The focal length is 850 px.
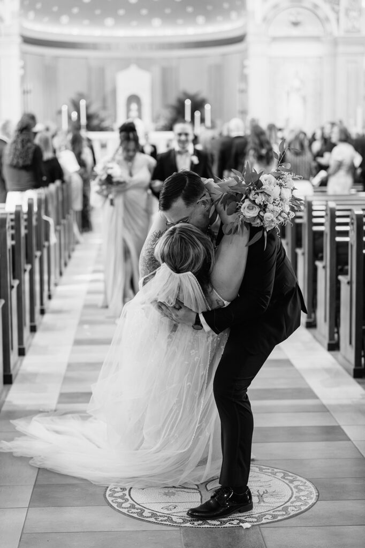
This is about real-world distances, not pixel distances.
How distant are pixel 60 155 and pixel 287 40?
9.18 m

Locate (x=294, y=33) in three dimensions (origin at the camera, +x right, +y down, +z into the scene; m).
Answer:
(2.47, -5.33, 18.92)

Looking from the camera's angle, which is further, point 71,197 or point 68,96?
point 68,96

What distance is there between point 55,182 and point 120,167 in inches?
107

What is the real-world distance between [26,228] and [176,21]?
1705 cm

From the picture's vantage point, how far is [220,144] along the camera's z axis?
11.7 m

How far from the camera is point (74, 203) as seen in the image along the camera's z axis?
12000mm

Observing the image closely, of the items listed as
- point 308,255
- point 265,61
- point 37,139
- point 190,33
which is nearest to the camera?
point 308,255

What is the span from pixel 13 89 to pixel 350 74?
7.42 metres

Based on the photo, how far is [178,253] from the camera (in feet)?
10.5

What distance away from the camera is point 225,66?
73.8 ft

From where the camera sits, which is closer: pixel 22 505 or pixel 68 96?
pixel 22 505

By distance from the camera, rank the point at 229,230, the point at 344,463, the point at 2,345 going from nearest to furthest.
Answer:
the point at 229,230 < the point at 344,463 < the point at 2,345

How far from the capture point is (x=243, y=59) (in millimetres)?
20953

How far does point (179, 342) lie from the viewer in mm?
3580

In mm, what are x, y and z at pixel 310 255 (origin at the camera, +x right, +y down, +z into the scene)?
(1025, -152, 6832)

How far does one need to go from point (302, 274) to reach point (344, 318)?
65.8 inches

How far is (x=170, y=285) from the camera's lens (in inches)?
131

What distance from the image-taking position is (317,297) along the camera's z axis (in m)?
6.60

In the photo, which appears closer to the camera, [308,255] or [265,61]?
[308,255]

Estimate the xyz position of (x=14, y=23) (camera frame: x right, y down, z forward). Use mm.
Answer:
(-3672, -5458, 18641)

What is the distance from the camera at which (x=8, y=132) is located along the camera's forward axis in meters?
10.3

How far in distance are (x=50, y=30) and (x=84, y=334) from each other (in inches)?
666
